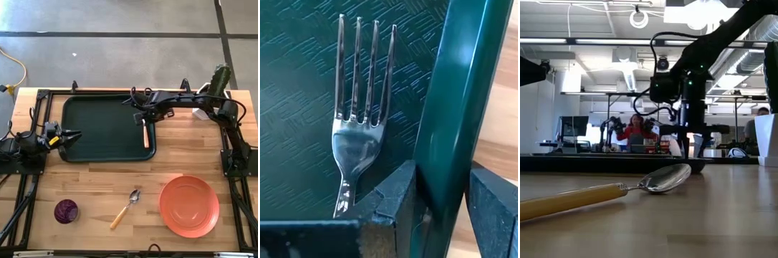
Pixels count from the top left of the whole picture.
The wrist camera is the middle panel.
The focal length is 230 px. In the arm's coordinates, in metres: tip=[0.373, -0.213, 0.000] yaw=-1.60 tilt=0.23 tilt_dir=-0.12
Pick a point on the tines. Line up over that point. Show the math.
Tines: at (358, 71)
Spot straight below the gripper: (441, 169)
Offset right in the image ≈ -0.040 m
Offset up in the image ≈ 0.046 m
Image right, in the arm's axes = (cos(yaw), sin(yaw)) = (cos(-1.60), sin(-1.60)) = (-0.029, -1.000)
Image up, in the arm's axes = (-sin(yaw), cos(yaw)) = (1.000, -0.029)
Move = offset right × image right + offset up × image up = -0.040 × (-0.029, -1.000) + 0.046 × (1.000, -0.029) = (0.047, 0.039) m
New position = tip + move = (0.373, -0.213) + (0.047, 0.039) = (0.420, -0.174) m
Length of the move = √(0.047² + 0.039²) = 0.061 m
Lined up before the move (within 0.02 m)? 0.061 ≥ 0.02, so no
